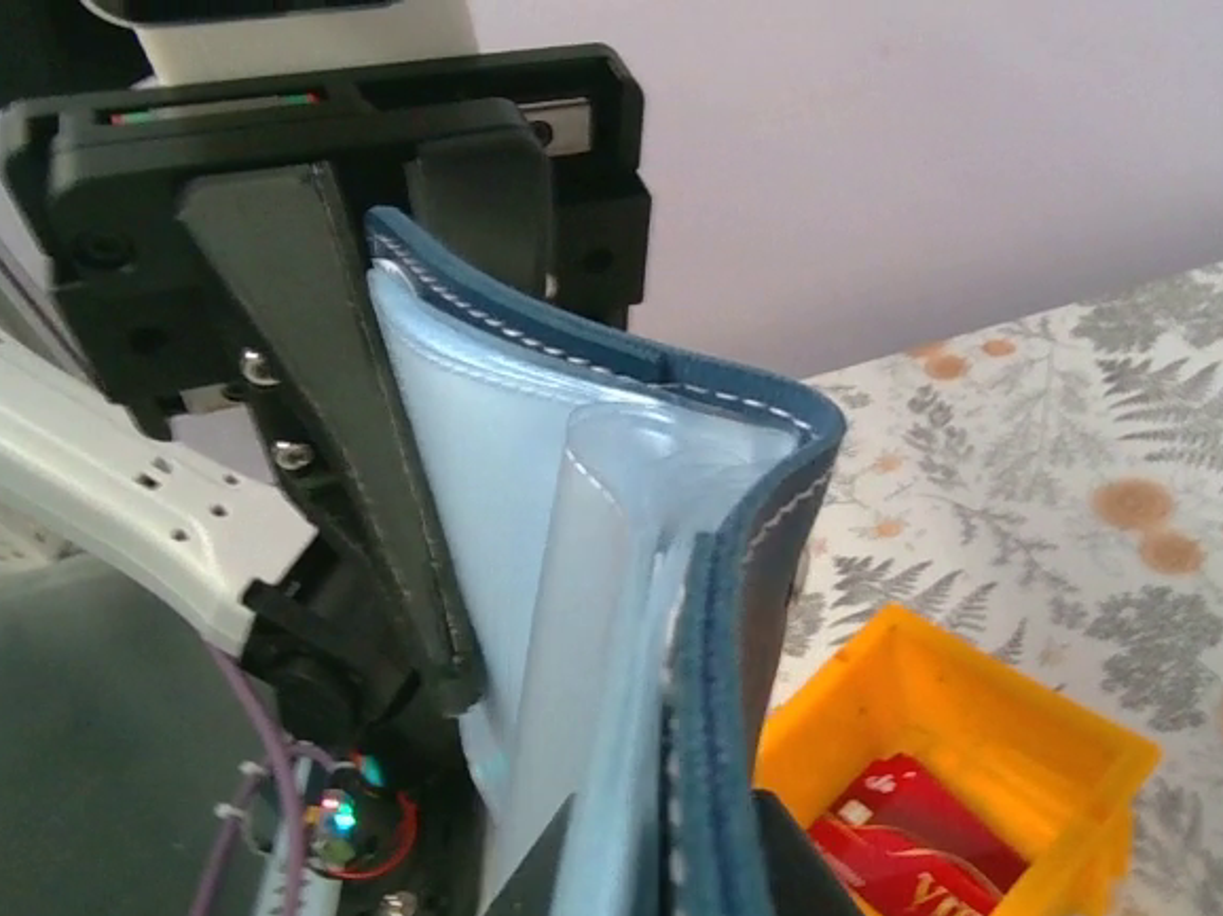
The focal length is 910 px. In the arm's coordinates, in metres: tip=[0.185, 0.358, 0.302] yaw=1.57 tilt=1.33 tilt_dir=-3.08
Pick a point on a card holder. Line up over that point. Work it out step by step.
Card holder: at (627, 455)
Going straight down, the gripper lands: below the picture
Error right in the picture ~ 0.002 m
Error up in the picture ~ 0.025 m
Picture right, in the arm's axes = (cos(yaw), sin(yaw)) = (cos(1.57), sin(1.57)) = (0.001, 1.000)
Picture up, in the arm's axes = (-sin(yaw), cos(yaw)) = (-1.000, 0.001)
Move = error right * picture right + error up * picture up = 0.002 * (0.001, 1.000) + 0.025 * (-1.000, 0.001) = (-0.025, 0.002) m
New position = tip + move = (0.185, 0.358) + (-0.025, 0.002) = (0.160, 0.360) m
Distance to move = sqrt((-0.025)**2 + 0.002**2) = 0.025 m
Lined up already (within 0.02 m)? 0.025 >= 0.02, so no
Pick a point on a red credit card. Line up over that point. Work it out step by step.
Red credit card: at (915, 851)
Going straight down, the gripper lands: below the picture
Error right in the picture ~ 0.029 m
Error up in the picture ~ 0.145 m
Picture right, in the arm's axes = (cos(yaw), sin(yaw)) = (cos(1.57), sin(1.57)) = (0.001, 1.000)
Picture up, in the arm's axes = (-sin(yaw), cos(yaw)) = (-1.000, 0.001)
Move = error right * picture right + error up * picture up = 0.029 * (0.001, 1.000) + 0.145 * (-1.000, 0.001) = (-0.145, 0.029) m
New position = tip + move = (0.185, 0.358) + (-0.145, 0.029) = (0.040, 0.387) m
Distance to move = sqrt((-0.145)**2 + 0.029**2) = 0.148 m
Lined up already (within 0.02 m)? 0.148 >= 0.02, so no
